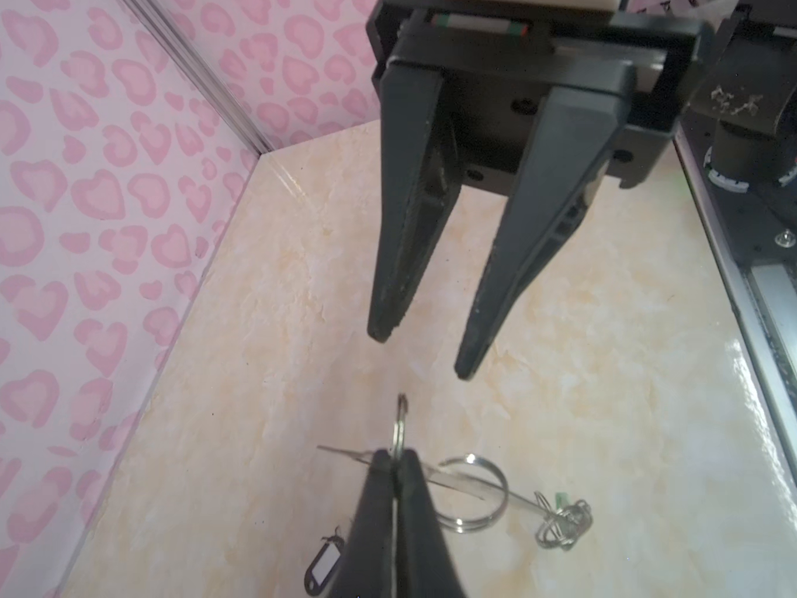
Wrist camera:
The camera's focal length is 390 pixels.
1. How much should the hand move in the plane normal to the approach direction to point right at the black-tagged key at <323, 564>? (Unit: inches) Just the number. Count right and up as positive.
(-2.3, -12.2)
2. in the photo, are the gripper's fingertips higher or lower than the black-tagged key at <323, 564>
higher
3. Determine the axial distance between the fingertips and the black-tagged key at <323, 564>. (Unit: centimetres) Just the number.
13.6
